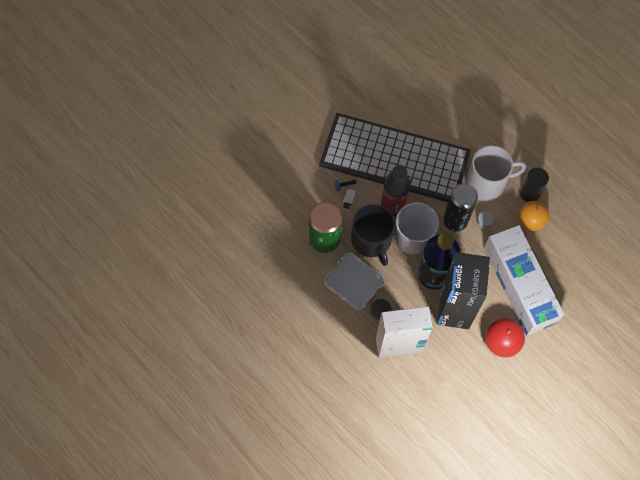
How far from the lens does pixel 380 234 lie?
2.07 m

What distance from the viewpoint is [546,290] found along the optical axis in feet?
6.43

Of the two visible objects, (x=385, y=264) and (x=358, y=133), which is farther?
(x=358, y=133)

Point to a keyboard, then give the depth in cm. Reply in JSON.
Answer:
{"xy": [391, 148], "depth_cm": 212.9}

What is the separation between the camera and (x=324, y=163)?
6.949 ft

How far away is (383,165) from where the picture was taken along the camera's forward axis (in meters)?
2.11

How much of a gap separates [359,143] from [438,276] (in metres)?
0.36

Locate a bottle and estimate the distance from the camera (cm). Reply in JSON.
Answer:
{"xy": [437, 260], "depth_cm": 189.9}

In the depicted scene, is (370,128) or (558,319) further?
(370,128)

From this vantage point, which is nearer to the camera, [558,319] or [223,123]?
[558,319]

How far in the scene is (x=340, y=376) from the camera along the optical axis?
77.44 inches

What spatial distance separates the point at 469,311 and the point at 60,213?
2.855 ft

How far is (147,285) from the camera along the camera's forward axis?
203.1cm

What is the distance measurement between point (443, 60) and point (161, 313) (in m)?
0.84

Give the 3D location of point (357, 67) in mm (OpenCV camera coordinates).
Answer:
(83, -384, 2219)

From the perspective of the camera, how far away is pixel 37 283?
2.03 metres

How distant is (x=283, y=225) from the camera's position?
6.828ft

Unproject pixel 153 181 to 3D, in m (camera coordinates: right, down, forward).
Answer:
(-0.353, -0.124, 2.115)

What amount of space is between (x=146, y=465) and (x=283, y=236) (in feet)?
1.75
